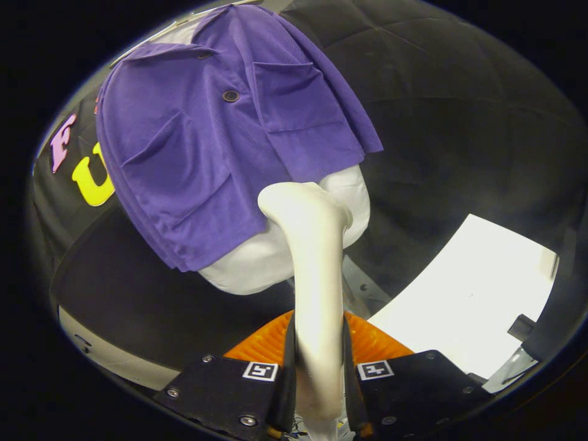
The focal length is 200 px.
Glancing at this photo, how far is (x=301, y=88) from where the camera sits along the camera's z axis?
22.0cm

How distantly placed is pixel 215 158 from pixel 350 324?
0.248m

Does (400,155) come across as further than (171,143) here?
Yes

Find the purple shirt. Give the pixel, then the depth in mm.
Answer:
(212,135), 220 mm

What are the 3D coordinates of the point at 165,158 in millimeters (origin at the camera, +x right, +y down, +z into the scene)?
(-176, -97, 218)

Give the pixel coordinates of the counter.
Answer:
(470,293)

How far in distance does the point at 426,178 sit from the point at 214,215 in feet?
2.279

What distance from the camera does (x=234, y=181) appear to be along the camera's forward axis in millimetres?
236

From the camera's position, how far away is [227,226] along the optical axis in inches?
10.28

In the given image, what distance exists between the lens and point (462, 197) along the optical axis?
0.509 metres

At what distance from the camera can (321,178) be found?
26.9cm

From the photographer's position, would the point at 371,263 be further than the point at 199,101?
Yes

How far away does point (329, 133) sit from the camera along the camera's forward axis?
0.256m

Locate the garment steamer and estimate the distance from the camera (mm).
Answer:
(313, 256), 130 mm

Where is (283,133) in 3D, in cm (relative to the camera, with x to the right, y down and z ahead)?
(-1.6, -12.5, 22.9)

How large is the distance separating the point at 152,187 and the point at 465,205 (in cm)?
84.4

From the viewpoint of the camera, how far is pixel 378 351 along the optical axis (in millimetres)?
73

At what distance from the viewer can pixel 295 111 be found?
0.234 m

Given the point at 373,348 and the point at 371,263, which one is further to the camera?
the point at 371,263

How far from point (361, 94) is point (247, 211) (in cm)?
70.6

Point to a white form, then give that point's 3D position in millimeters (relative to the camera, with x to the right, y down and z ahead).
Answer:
(263, 260), at (-47, 68, 294)
